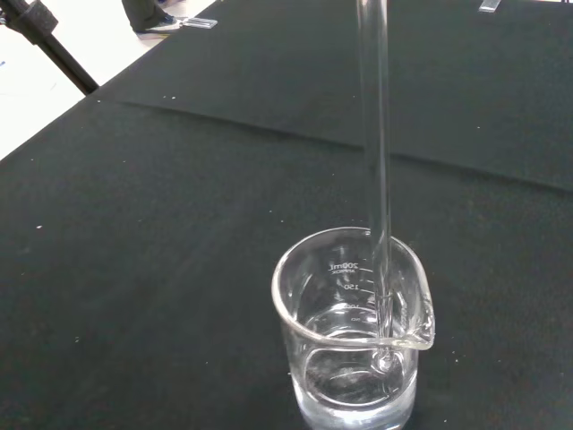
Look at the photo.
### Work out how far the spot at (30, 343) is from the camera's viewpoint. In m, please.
~0.35 meters

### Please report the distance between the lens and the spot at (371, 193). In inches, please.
~17 inches

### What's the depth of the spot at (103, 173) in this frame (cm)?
~48 centimeters

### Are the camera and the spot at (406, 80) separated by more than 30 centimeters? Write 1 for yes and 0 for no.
1

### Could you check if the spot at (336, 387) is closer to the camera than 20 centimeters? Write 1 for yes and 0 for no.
0

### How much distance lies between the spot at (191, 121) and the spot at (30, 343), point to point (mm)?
~253 millimeters

